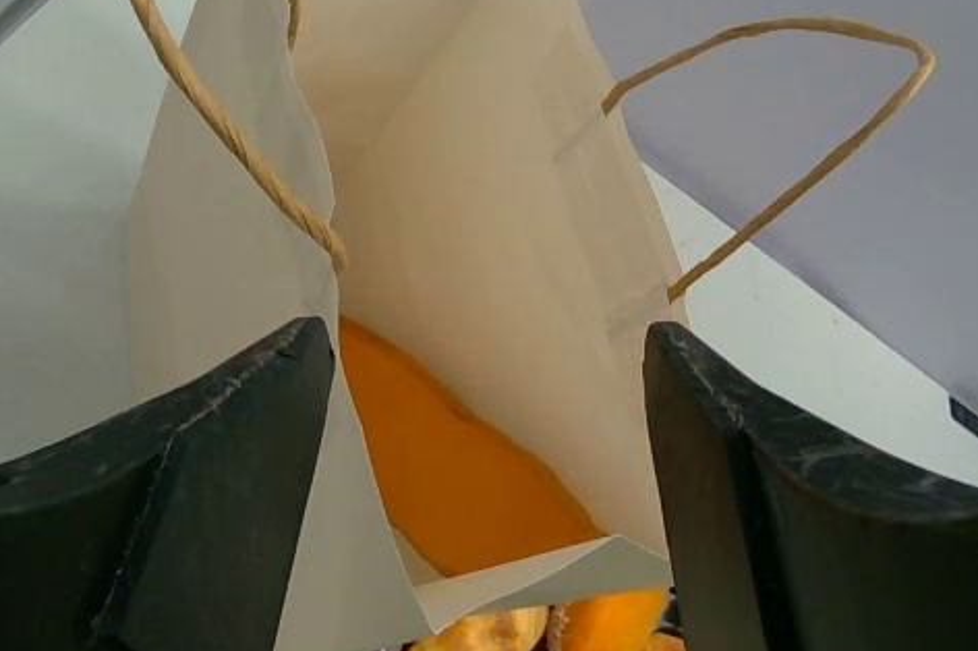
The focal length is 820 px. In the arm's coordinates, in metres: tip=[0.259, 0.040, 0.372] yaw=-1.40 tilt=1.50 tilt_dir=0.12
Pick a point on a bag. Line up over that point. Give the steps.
Bag: at (469, 156)
Going straight down, the gripper lands at: (81, 619)
Offset right in the image ≈ 0.076 m
Offset up in the image ≈ 0.176 m
Image right, in the arm's axes = (cos(yaw), sin(yaw)) = (cos(-1.40), sin(-1.40)) = (0.170, -0.985)
Image up, in the arm's axes = (-sin(yaw), cos(yaw)) = (0.985, 0.170)
Move = offset right * image right + offset up * image up = 0.076 * (0.170, -0.985) + 0.176 * (0.985, 0.170) = (0.186, -0.045) m
New position = tip + move = (0.259, 0.040) + (0.186, -0.045) = (0.445, -0.005) m
Distance to move = sqrt(0.186^2 + (-0.045)^2) = 0.191 m
Already lined up (within 0.02 m)? 0.191 >= 0.02, so no
